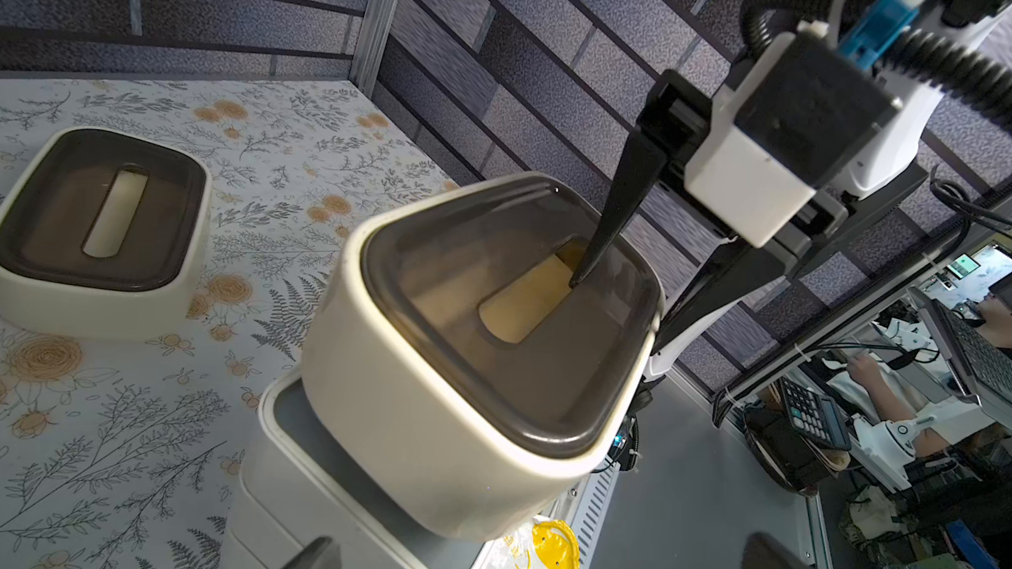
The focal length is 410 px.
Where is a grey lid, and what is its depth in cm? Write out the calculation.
Position in the image: (446, 260)
Edges: (429, 207), (621, 392)
Size in pixels = √((621 − 429)² + (392 − 207)²) = 267 px
Physical size ≈ 10.5 cm
Depth = focal length × physical size ÷ size in pixels = 410 × 10.5 ÷ 267 = 16.1 cm
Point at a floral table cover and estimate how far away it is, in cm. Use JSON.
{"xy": [95, 436], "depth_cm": 32.1}
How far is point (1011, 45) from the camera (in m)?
0.53
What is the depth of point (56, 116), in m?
0.46
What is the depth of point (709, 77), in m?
0.66
